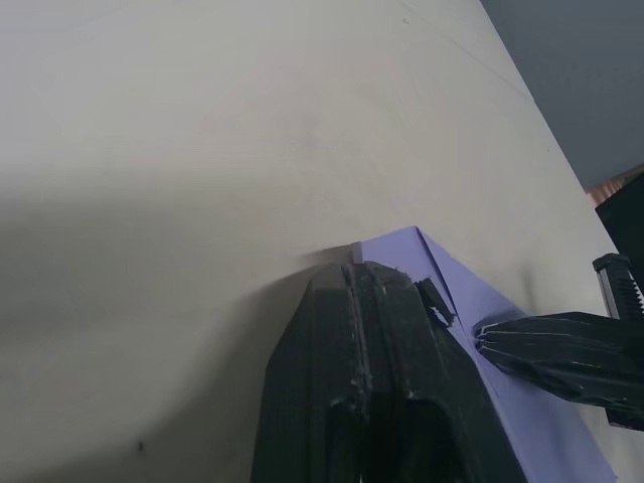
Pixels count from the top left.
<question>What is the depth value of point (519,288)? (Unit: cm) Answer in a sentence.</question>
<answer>From the lens, point (519,288) is about 20.0 centimetres away.</answer>
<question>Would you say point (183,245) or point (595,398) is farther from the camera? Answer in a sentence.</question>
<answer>Between point (183,245) and point (595,398), the object deeper in the scene is point (595,398).</answer>
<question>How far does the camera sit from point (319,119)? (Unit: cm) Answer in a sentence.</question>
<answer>Relative to the camera, point (319,119) sits at a depth of 13.8 centimetres.</answer>
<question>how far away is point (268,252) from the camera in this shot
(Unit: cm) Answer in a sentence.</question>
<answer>From where the picture was taken, point (268,252) is about 10.1 centimetres away.</answer>
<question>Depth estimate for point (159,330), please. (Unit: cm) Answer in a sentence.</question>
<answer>Looking through the camera, point (159,330) is about 7.6 centimetres away.</answer>
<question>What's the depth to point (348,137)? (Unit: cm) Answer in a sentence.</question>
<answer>The distance from the camera to point (348,137) is 14.5 centimetres.</answer>
